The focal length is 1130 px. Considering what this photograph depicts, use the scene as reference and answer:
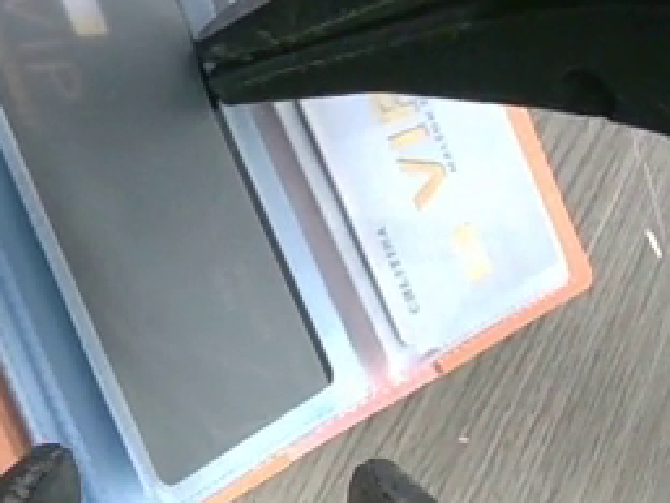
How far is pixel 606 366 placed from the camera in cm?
27.9

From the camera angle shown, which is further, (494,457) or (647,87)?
(494,457)

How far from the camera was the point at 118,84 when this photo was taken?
183 mm

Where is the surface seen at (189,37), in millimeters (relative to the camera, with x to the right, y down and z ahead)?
(-26, -37, 199)

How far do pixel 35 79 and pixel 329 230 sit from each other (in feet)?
0.21

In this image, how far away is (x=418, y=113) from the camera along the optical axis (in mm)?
236

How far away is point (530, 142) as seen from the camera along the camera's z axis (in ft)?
0.86

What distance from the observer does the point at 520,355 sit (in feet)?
0.85

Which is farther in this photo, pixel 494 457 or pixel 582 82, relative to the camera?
pixel 494 457

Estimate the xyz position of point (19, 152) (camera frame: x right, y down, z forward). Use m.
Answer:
(-0.046, -0.015, 0.163)

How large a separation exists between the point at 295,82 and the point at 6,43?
0.155 ft

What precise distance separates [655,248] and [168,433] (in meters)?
0.18

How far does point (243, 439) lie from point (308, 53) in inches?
2.46

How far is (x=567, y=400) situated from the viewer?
0.871ft

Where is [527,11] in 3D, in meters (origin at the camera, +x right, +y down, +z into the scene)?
(0.024, -0.030, 0.149)

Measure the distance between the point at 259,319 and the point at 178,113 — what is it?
3.8 centimetres

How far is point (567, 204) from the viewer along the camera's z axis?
28.4 cm

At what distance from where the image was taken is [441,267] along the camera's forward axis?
0.756 ft

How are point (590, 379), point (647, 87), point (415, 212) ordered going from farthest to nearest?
point (590, 379) > point (415, 212) > point (647, 87)

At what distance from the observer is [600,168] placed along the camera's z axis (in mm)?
298

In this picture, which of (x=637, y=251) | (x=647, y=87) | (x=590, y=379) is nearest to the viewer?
(x=647, y=87)

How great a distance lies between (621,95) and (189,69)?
3.15 inches
